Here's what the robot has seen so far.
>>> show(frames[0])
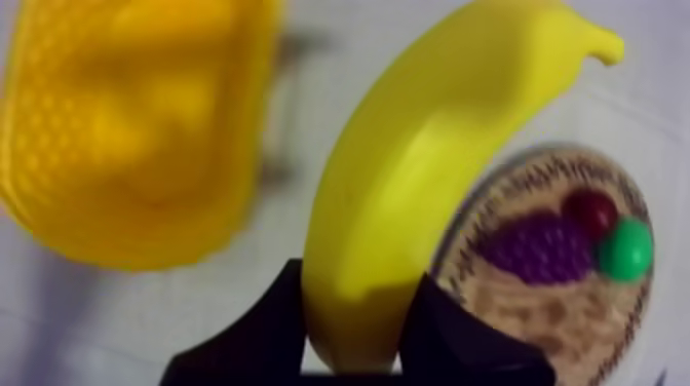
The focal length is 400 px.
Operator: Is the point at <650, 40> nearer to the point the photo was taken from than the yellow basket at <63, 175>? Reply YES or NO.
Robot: NO
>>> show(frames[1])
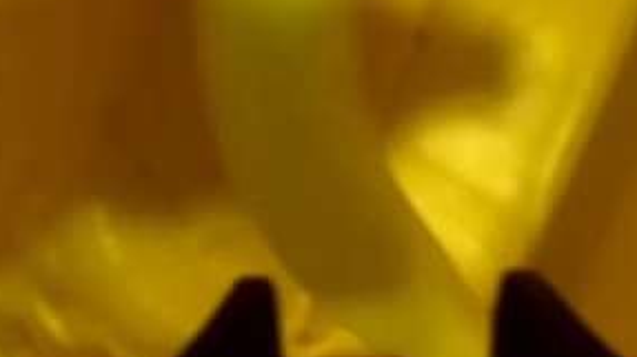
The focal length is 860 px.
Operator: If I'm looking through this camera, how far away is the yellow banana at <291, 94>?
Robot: Depth: 180 mm.
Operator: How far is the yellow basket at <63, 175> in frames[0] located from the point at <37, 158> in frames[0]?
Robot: ~28 mm
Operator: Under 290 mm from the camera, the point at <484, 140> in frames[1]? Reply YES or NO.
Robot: YES
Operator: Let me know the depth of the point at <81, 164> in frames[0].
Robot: Roughly 279 mm from the viewpoint.
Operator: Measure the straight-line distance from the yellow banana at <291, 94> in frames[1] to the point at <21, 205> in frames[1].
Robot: Somewhere around 71 mm.
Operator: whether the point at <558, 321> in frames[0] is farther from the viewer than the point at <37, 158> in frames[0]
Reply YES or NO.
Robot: YES
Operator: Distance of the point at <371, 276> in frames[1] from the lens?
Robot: The point at <371, 276> in frames[1] sits about 190 mm away.
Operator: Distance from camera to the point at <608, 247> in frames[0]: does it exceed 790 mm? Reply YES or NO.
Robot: NO
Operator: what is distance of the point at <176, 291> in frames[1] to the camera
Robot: Roughly 203 mm.
